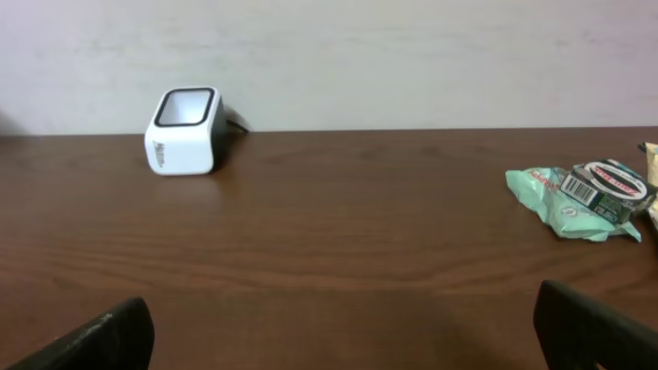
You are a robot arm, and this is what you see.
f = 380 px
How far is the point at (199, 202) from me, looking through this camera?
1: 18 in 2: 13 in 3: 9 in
1: 18 in
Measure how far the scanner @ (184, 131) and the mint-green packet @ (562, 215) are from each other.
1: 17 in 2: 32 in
1: 17 in
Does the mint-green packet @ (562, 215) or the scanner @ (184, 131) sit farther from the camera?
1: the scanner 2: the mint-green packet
1: the scanner
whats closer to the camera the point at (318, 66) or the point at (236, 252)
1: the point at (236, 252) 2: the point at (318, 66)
1: the point at (236, 252)
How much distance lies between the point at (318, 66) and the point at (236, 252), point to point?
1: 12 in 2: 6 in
1: 12 in
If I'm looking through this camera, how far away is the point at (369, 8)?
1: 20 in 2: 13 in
1: 20 in
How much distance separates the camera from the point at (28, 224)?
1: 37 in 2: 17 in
2: 17 in
